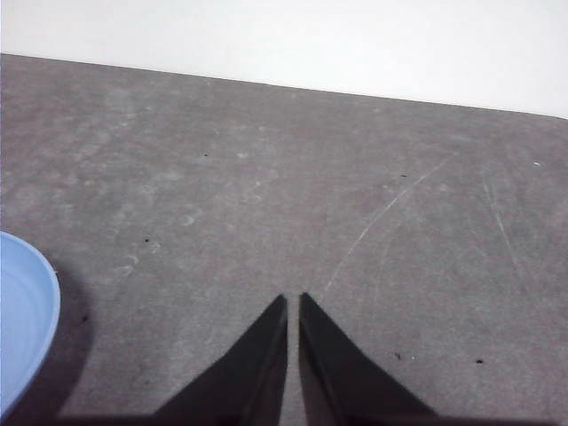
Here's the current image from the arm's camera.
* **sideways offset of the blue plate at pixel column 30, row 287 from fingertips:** Left by 164 millimetres
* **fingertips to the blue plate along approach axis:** 114 millimetres
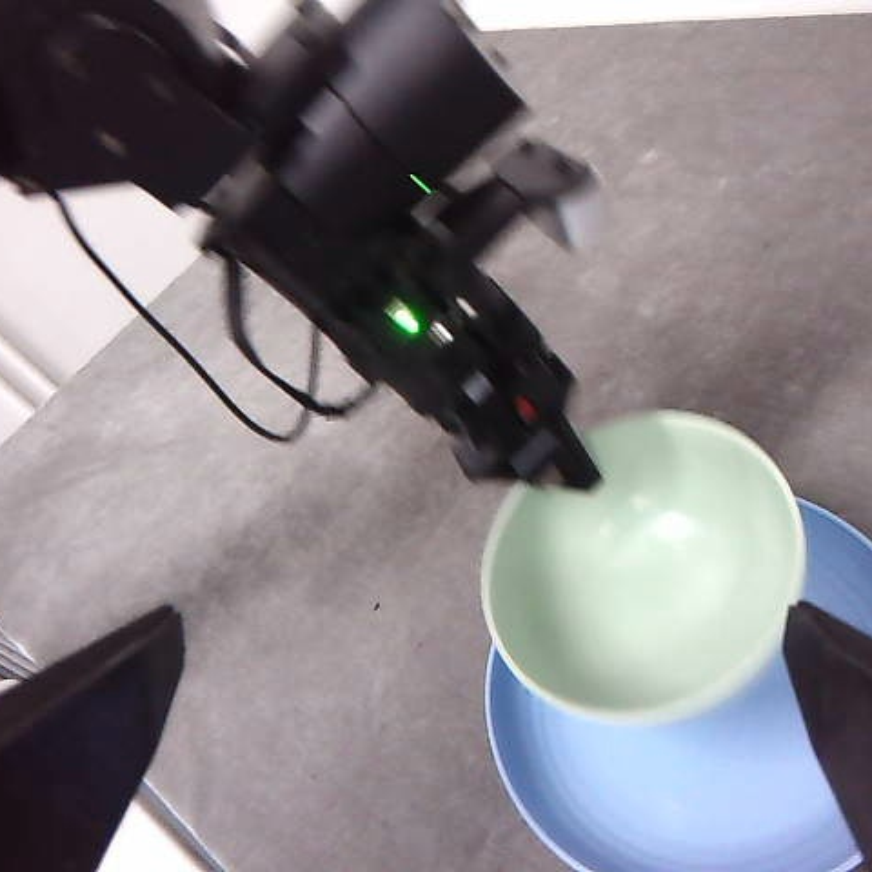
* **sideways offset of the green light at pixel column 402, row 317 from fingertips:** Left by 29 millimetres
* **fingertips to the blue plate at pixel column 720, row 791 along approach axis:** 171 millimetres
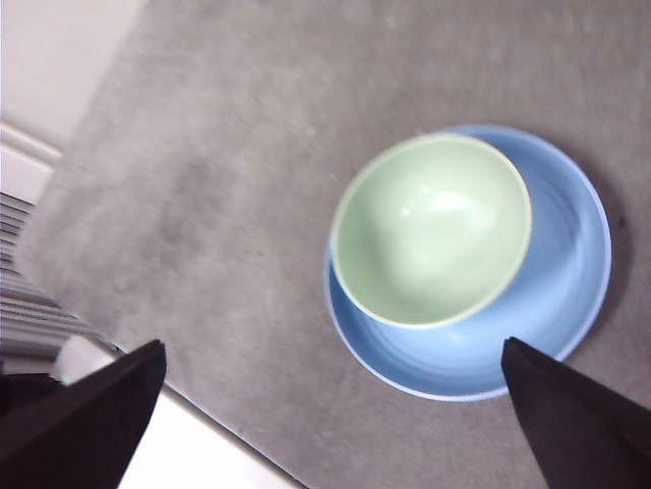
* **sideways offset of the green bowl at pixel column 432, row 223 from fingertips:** Right by 78 millimetres
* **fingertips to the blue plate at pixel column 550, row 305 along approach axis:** 164 millimetres
